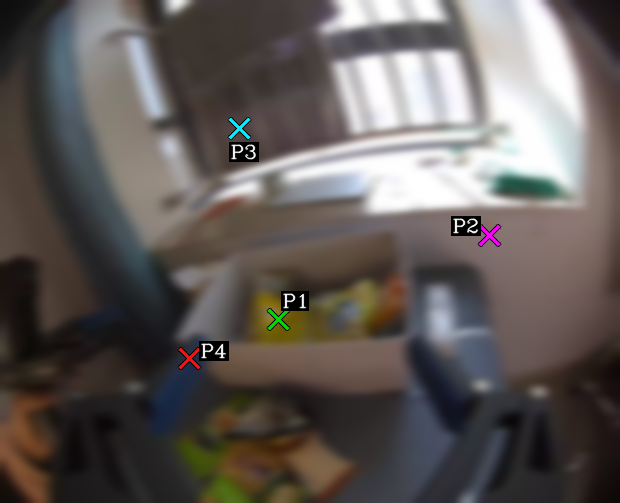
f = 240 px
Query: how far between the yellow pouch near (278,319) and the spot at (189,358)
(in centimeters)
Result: 24.1 cm
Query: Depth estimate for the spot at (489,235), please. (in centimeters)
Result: 34.4 cm
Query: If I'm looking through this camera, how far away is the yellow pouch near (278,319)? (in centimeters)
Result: 32.3 cm
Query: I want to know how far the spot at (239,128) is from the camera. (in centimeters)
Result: 78.8 cm
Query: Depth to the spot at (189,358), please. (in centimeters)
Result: 8.5 cm
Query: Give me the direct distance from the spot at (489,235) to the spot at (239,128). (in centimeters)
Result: 88.5 cm
